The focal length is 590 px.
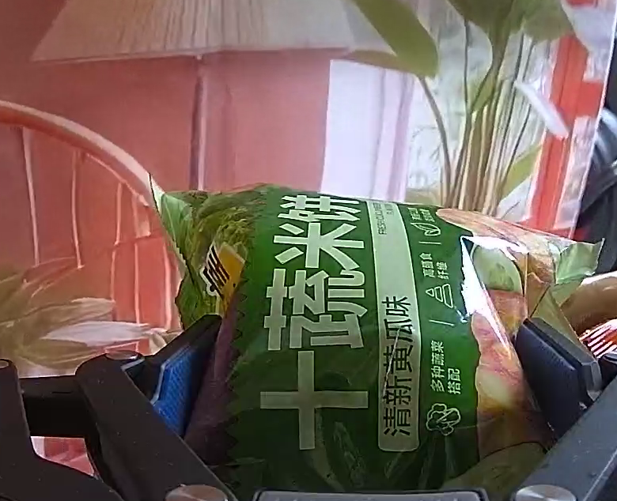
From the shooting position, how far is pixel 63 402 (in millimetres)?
92

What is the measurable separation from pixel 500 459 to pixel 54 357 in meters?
0.41

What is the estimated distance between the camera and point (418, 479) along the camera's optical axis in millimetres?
106

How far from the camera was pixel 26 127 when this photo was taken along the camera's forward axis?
34.8 cm

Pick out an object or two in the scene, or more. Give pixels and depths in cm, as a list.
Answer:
- tall leafy plant [491, 7]: 48.5 cm
- green snack bag [348, 330]: 11.6 cm

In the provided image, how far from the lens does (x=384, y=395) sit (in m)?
0.11

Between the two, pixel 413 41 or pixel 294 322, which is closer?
pixel 294 322

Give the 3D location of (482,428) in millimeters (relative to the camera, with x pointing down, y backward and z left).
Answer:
(35, -109, -33)

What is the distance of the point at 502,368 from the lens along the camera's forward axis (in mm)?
116

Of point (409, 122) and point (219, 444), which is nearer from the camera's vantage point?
point (219, 444)

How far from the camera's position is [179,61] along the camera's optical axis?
0.38 metres

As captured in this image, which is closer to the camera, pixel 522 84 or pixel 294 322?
pixel 294 322

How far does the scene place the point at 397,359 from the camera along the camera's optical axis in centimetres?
11.3

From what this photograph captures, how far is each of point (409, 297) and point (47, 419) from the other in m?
0.07

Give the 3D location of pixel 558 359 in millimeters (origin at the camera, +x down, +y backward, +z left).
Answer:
(24, -115, -51)

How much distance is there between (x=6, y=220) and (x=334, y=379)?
335mm

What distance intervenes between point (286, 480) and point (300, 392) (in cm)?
1.7

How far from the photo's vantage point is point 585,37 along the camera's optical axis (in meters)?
0.57
